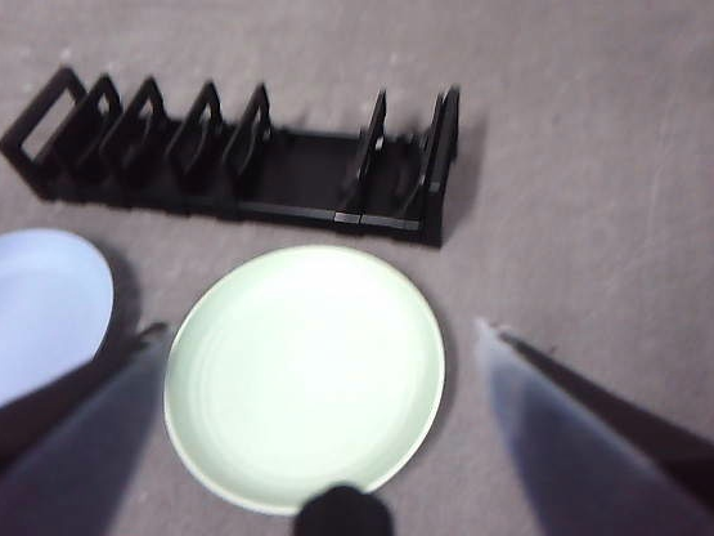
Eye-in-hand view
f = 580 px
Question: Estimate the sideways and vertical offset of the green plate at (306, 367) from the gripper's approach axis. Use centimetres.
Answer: Left 2.1 cm, down 18.4 cm.

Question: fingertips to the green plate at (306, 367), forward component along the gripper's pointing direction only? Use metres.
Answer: 0.250 m.

